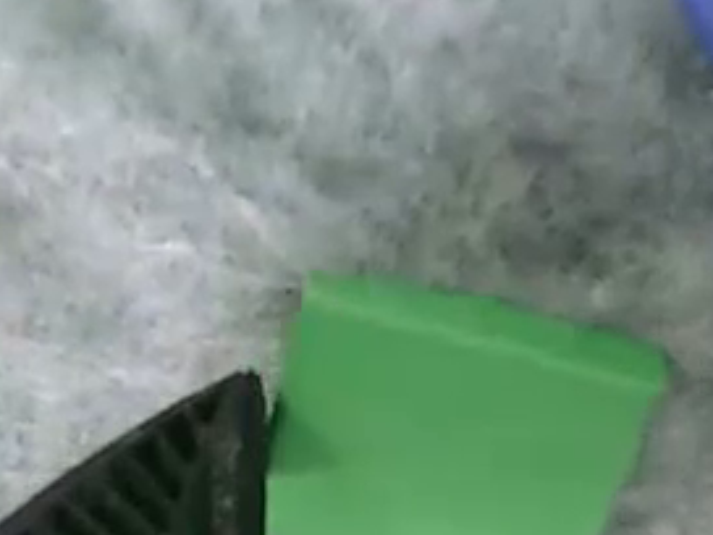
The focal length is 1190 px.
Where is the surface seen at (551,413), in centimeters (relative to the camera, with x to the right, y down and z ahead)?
(1.9, 1.4, 11.8)

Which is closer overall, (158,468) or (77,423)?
(158,468)

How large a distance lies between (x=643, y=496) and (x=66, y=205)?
6.9 centimetres

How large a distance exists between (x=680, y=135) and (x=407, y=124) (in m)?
0.026

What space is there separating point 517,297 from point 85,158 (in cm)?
4.5

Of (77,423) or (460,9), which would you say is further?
(77,423)

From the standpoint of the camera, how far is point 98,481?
10.5cm

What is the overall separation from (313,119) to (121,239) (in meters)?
0.023

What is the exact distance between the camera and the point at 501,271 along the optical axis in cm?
12.0

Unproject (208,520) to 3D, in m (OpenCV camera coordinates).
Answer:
(-0.014, 0.024, 0.112)

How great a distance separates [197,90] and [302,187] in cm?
1.4

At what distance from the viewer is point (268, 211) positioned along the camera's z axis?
117mm

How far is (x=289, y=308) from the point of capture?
0.122 m

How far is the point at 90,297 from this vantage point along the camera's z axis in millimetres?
122

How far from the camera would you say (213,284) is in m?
0.121

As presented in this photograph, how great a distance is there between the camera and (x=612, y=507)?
133 mm

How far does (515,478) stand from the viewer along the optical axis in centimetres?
12.1

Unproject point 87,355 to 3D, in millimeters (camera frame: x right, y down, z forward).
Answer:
(-28, 9, 125)

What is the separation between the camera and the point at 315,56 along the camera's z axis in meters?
0.110
